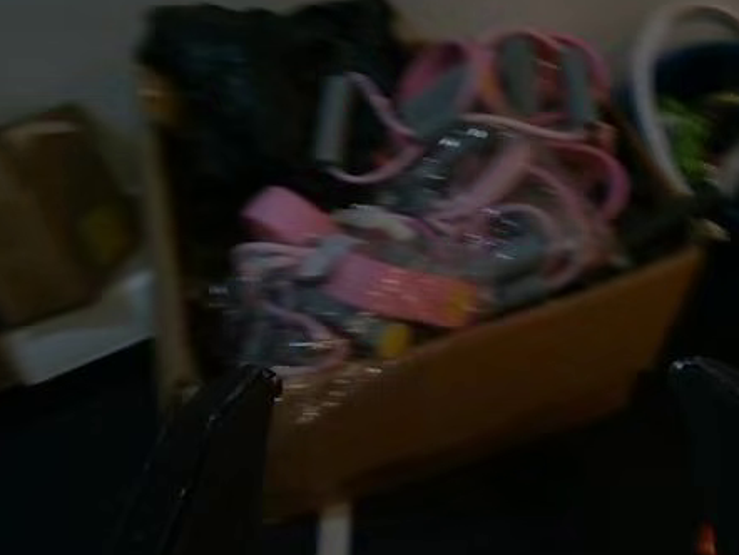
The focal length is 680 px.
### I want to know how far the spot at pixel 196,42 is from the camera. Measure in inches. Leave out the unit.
28.7

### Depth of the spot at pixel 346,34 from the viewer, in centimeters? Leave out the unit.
79.8

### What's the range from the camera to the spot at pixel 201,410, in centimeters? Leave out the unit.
8.8

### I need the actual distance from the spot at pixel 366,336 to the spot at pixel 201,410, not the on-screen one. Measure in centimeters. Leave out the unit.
48.2

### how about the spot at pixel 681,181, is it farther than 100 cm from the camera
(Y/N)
N

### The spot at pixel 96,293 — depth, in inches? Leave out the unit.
35.1

